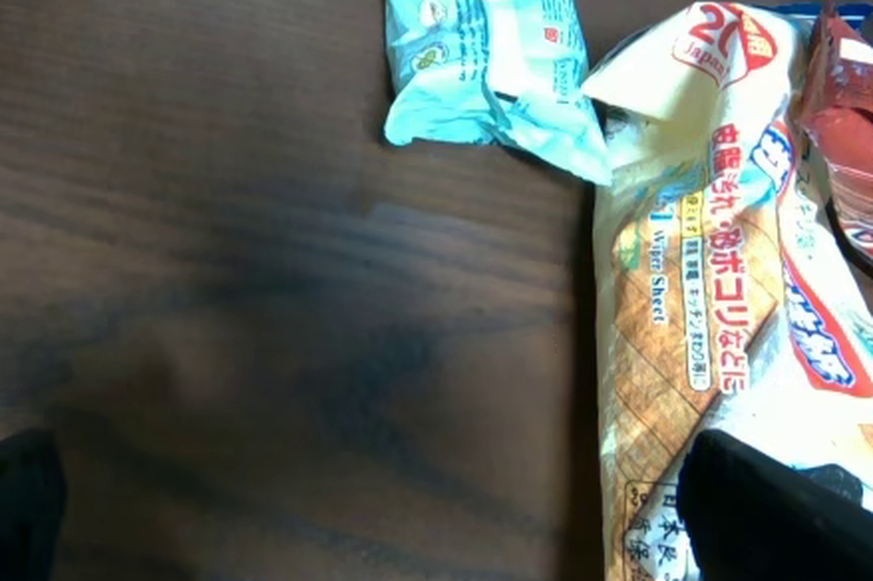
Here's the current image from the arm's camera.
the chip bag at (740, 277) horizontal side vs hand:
right
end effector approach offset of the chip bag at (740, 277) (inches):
3.1
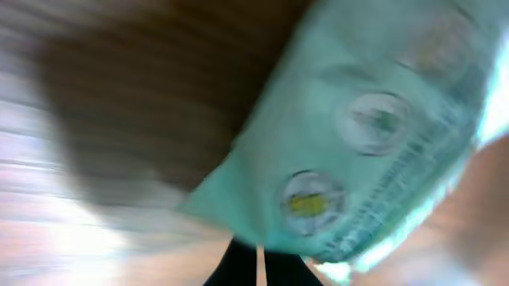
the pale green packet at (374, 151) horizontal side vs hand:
right
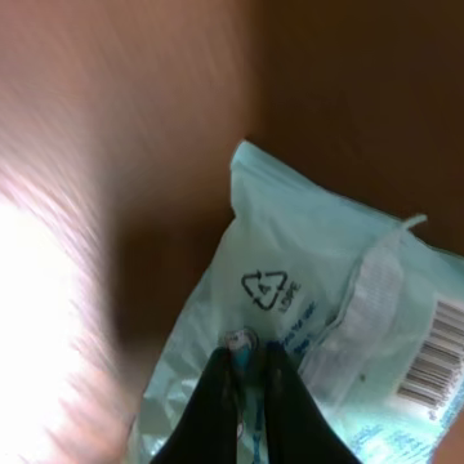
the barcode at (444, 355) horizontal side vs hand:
right
